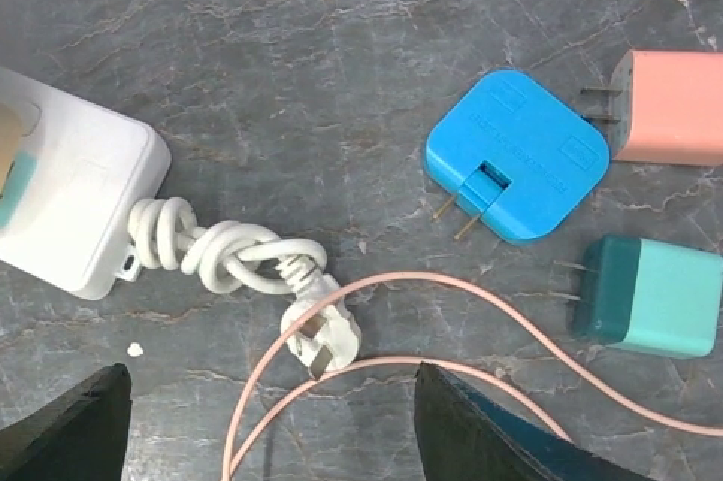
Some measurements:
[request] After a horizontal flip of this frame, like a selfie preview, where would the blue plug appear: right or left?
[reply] left
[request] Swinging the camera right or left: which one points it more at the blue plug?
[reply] right
